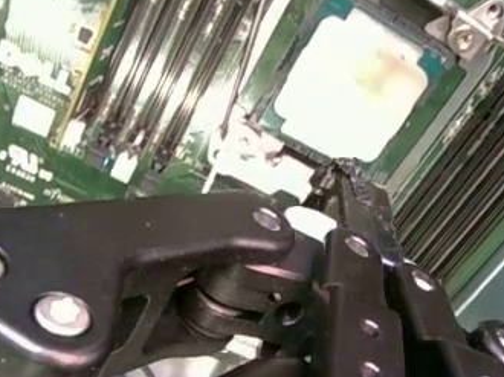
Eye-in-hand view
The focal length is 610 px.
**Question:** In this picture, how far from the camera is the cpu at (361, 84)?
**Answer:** 21.0 centimetres.

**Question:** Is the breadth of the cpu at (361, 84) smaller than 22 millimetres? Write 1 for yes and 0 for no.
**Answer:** 0

